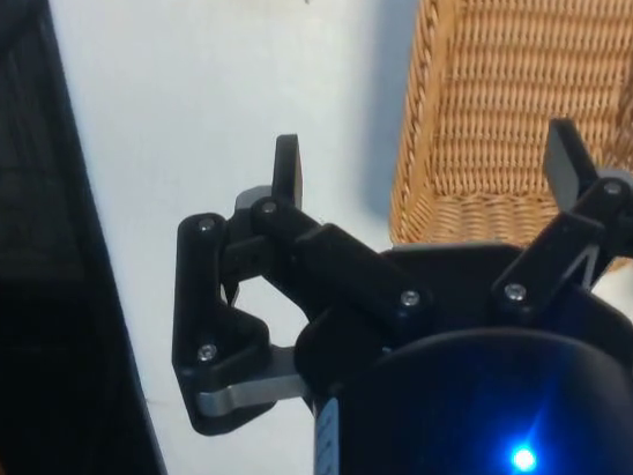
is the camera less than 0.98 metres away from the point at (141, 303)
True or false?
true
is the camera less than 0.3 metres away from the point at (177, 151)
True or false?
false
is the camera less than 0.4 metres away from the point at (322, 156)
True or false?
false
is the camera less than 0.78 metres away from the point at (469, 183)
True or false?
true
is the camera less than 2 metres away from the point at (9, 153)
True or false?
true
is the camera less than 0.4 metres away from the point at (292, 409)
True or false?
false
